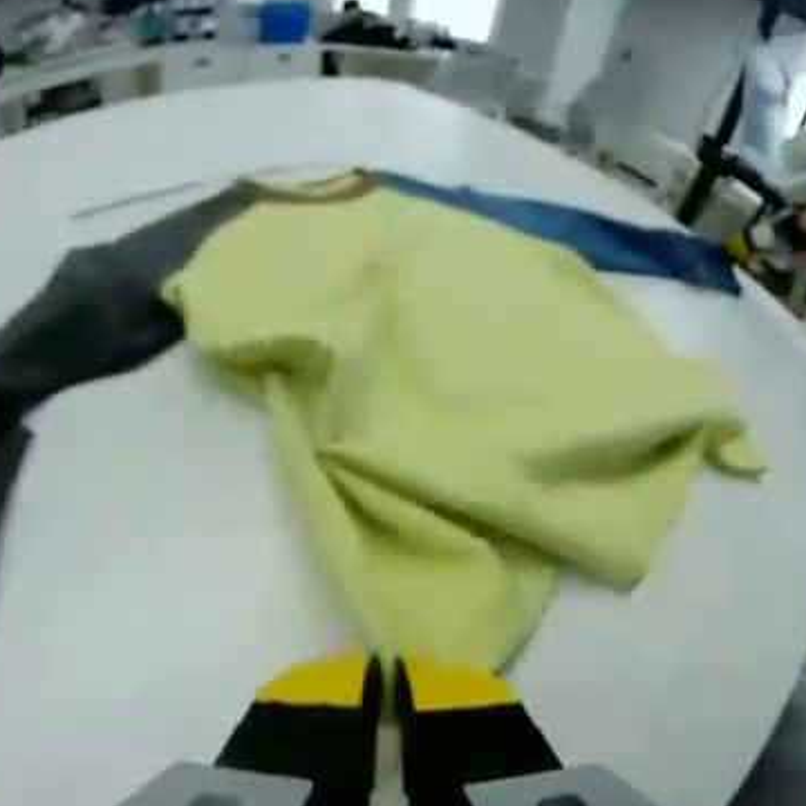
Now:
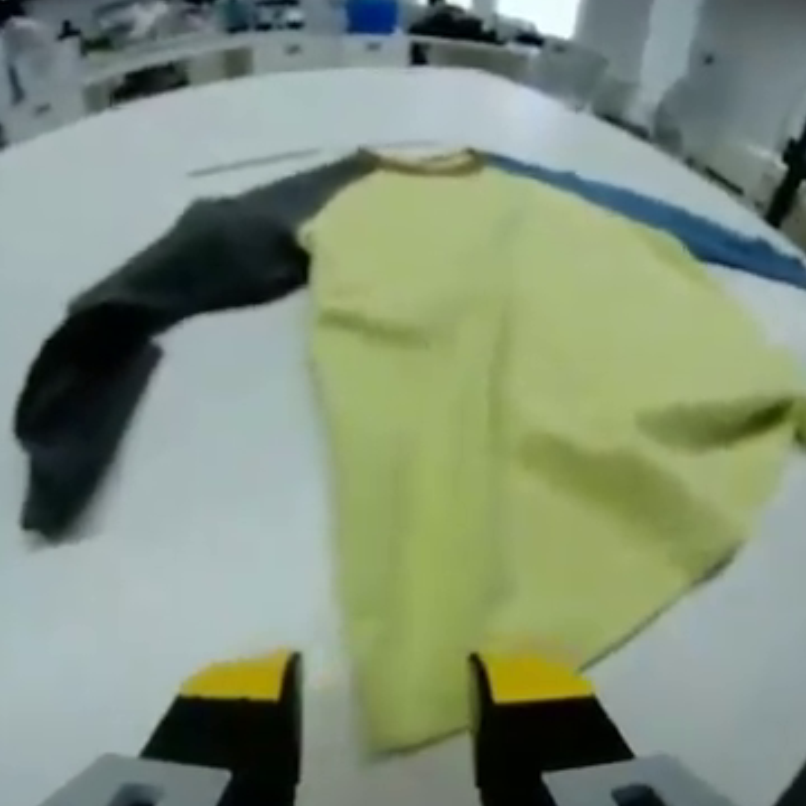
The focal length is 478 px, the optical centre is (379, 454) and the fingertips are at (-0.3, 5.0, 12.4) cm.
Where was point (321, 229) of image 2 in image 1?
[190, 279]
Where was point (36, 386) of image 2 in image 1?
out of view
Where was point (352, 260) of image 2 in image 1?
[228, 308]
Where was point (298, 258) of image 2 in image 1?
[170, 313]
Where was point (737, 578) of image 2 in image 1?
[650, 610]
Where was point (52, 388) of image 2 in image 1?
out of view
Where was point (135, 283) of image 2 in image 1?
[1, 360]
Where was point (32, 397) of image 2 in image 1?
out of view
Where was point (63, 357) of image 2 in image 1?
out of view
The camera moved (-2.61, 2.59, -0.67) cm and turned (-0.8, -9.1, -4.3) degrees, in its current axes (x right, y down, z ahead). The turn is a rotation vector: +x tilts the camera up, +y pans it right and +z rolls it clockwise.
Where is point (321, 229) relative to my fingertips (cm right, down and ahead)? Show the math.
Match in image 1: (190, 279)
Lens distortion: noticeable, but triangulation still works here
Corrected for the turn = (190, 279) rotated by (0.8, 9.1, 4.3) degrees = (286, 269)
Shift in y = 269 - 229 = 40 px
Pixels from centre = 269 - 454 = -185 px
Depth = (focal length * move down - pixels from centre * move ahead) / shift = (478 * 2.59 - (-185) * (-0.67)) / 40 = (1238.02 - 123.95) / 40 = 1114.07 / 40 = 27.9 cm
Right of the camera ~ -3.7 cm
Down from the camera ~ -14.3 cm
Offset = (right, down, depth) - fingertips = (-3.7, -14.3, 27.9) - (-0.3, 5.0, 12.4) = (-3.4, -19.3, 15.5) cm
Between the fingers? no
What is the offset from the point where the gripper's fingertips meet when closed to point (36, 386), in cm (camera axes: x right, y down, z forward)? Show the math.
Match in image 1: out of view, so can't triangulate
Estimated depth ~ 17.4 cm
Right of the camera ~ -15.6 cm
Down from the camera ~ -3.1 cm
Offset = (right, down, depth) - fingertips = (-15.6, -3.1, 17.4) - (-0.3, 5.0, 12.4) = (-15.3, -8.1, 5.0) cm
Between the fingers? no
